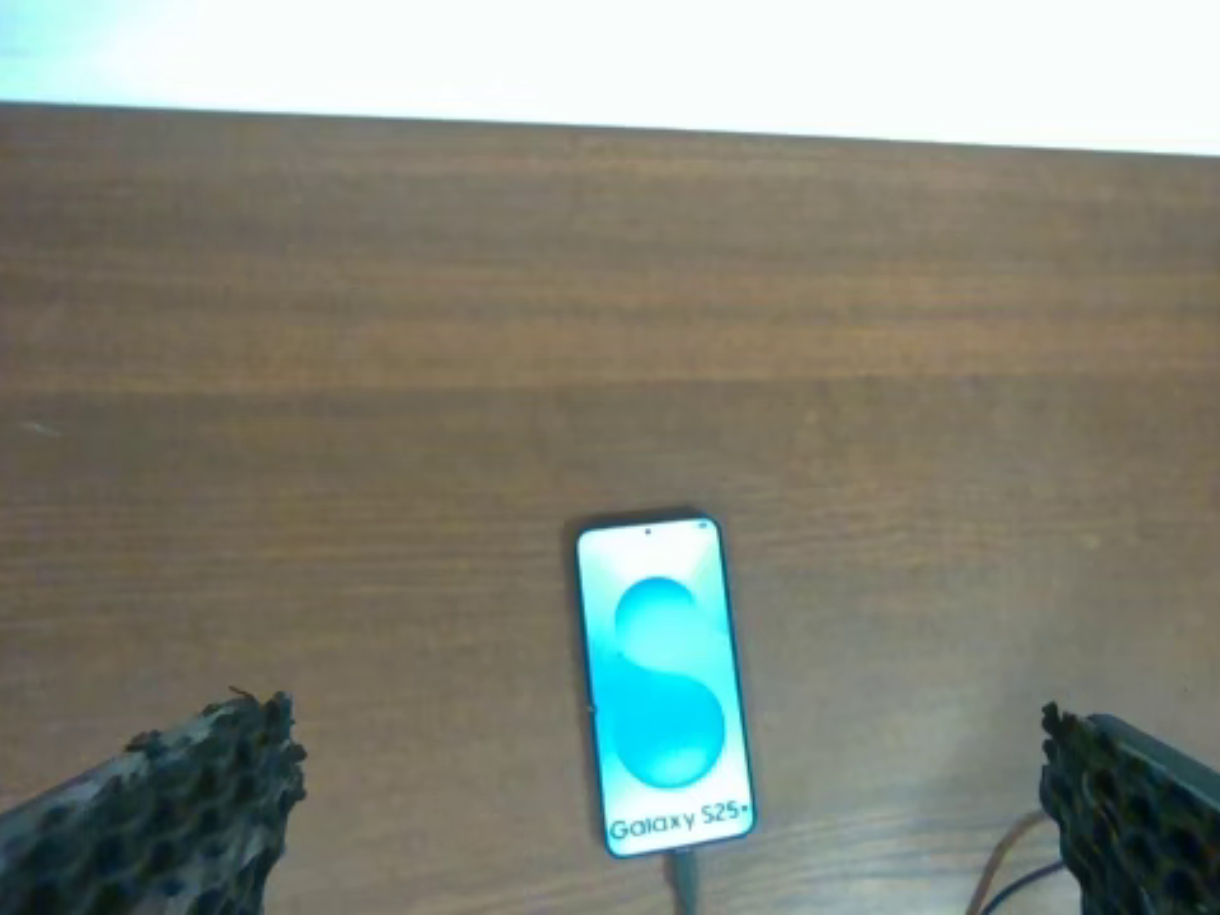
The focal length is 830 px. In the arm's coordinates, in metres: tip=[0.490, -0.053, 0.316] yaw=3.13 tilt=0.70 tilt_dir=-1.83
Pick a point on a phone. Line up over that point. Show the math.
Phone: at (654, 598)
Going straight down, the gripper lands at: (549, 664)
Error right in the image ≈ 0.050 m
Error up in the image ≈ 0.033 m
Image right, in the arm's axes = (cos(yaw), sin(yaw)) = (cos(3.13), sin(3.13)) = (-1.000, 0.012)
Image up, in the arm's axes = (-sin(yaw), cos(yaw)) = (-0.012, -1.000)
Move = error right × image right + error up × image up = 0.050 × (-1.000, 0.012) + 0.033 × (-0.012, -1.000) = (-0.050, -0.032) m
Goal = tip + move = (0.490, -0.053) + (-0.050, -0.032) = (0.440, -0.085) m
Length of the move = √((-0.050)² + (-0.032)²) = 0.059 m
Already lined up (within 0.02 m)? 0.059 ≥ 0.02, so no
